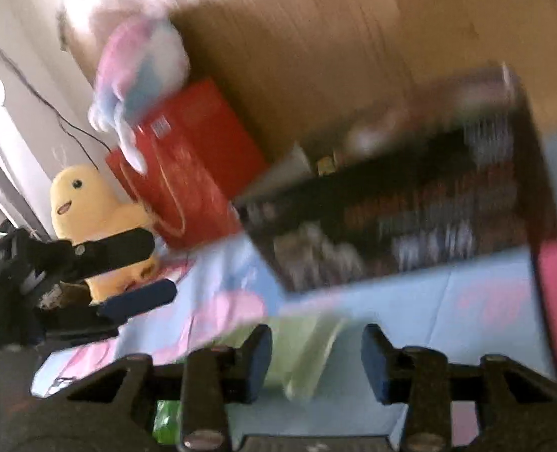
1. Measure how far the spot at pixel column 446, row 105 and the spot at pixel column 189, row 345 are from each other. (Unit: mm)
about 276 mm
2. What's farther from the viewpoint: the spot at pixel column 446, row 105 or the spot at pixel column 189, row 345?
the spot at pixel column 189, row 345
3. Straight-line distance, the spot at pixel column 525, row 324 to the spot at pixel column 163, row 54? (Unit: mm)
about 451 mm
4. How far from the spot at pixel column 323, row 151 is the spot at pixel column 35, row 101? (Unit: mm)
about 751 mm
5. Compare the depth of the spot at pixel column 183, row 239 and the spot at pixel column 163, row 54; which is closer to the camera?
the spot at pixel column 163, row 54
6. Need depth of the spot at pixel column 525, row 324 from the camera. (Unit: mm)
about 130 mm
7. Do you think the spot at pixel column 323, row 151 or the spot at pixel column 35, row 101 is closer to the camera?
the spot at pixel column 323, row 151
